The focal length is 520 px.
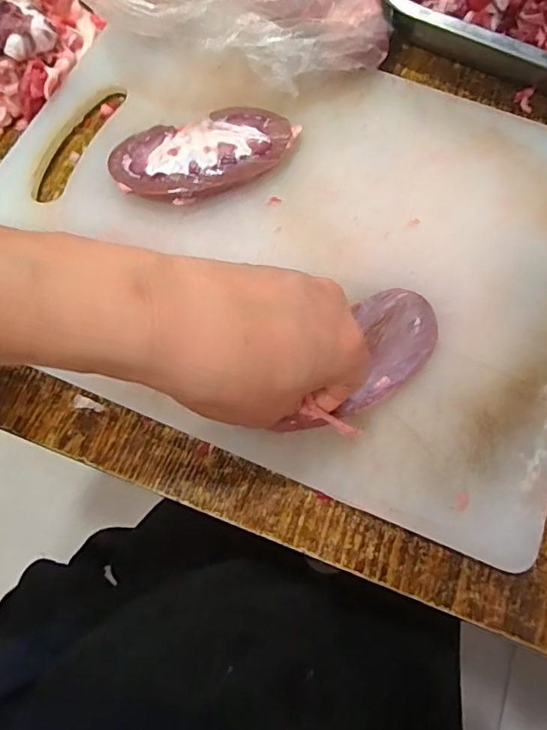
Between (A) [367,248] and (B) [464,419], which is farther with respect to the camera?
(A) [367,248]

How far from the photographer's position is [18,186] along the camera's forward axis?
33.8 cm

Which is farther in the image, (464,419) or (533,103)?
(533,103)

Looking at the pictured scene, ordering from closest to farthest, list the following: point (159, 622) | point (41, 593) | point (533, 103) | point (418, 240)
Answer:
point (418, 240) < point (533, 103) < point (159, 622) < point (41, 593)

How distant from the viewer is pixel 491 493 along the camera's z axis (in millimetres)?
283

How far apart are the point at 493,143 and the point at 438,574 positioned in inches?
10.96

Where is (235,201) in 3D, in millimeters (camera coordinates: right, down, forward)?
(-24, -107, 328)

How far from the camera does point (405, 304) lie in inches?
12.00

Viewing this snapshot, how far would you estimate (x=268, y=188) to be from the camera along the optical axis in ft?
1.085

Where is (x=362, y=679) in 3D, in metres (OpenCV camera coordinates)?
(0.071, 0.242, 0.433)

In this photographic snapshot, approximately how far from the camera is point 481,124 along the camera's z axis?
0.342 m

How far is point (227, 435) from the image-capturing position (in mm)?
296

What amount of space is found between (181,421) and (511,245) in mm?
234

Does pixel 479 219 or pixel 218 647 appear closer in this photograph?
pixel 479 219

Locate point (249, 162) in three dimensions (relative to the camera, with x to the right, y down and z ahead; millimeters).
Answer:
(-15, -132, 325)

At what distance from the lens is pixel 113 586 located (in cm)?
47.9

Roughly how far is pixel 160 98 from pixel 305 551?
1.029 feet

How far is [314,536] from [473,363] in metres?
0.134

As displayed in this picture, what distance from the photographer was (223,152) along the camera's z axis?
0.324m

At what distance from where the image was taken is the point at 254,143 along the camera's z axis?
0.326 meters

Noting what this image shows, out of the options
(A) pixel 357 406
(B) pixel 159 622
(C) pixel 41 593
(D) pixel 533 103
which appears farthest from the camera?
(C) pixel 41 593

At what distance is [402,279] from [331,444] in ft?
0.370

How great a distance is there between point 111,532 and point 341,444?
0.344m
